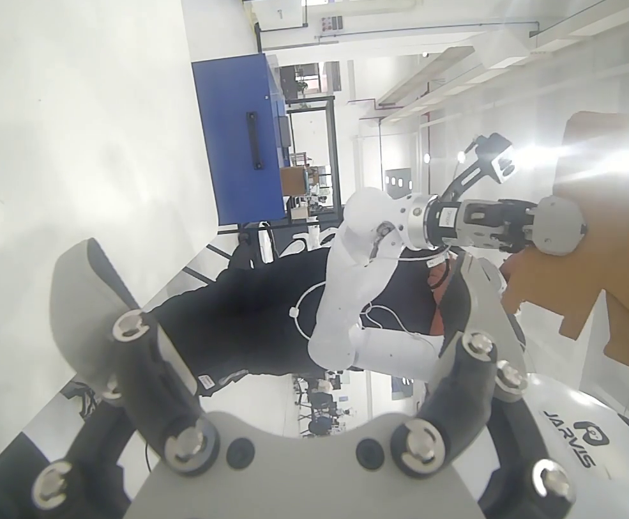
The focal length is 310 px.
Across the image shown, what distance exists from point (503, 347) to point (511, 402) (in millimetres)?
17

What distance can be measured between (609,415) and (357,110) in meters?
7.812

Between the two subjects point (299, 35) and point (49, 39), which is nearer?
point (49, 39)

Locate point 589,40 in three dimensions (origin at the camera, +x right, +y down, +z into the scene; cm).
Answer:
(399.8, -314.7, 395.5)

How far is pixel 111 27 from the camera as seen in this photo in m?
0.338

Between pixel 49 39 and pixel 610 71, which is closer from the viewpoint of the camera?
pixel 49 39

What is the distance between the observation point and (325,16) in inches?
205.09

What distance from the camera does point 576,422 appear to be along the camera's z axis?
339 mm

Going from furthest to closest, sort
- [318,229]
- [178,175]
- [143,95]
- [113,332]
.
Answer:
1. [318,229]
2. [178,175]
3. [143,95]
4. [113,332]

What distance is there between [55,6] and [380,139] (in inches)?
309.05

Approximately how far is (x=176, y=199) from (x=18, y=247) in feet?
0.977

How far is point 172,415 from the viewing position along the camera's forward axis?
0.067 m

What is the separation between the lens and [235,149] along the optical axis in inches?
28.94

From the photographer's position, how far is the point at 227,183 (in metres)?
0.754

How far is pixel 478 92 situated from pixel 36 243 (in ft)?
24.704

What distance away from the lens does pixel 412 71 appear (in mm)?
6710

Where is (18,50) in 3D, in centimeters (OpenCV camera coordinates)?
(-23.8, -16.7, 21.2)

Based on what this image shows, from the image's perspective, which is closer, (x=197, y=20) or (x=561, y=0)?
(x=197, y=20)

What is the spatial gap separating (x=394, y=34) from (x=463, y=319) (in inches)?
258.16

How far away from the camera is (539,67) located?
4.717m

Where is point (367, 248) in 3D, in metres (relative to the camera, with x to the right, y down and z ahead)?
(0.079, -0.017, 0.456)

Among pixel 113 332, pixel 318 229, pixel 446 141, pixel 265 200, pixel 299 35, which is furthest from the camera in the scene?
pixel 446 141

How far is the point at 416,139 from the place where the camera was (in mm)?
7428
